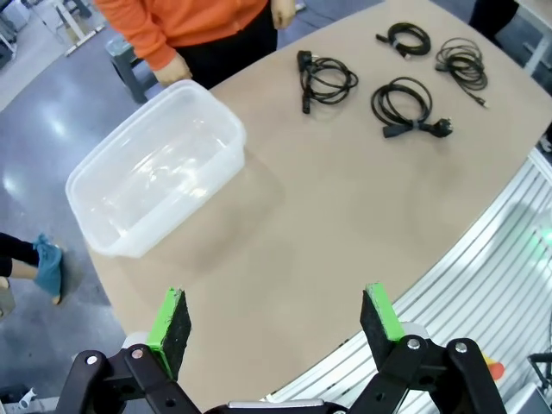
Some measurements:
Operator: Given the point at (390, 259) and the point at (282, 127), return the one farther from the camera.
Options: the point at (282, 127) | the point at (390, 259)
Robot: the point at (282, 127)
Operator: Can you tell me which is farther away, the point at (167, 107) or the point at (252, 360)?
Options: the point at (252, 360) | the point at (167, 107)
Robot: the point at (167, 107)
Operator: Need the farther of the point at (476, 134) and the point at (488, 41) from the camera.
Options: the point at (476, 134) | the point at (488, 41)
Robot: the point at (488, 41)
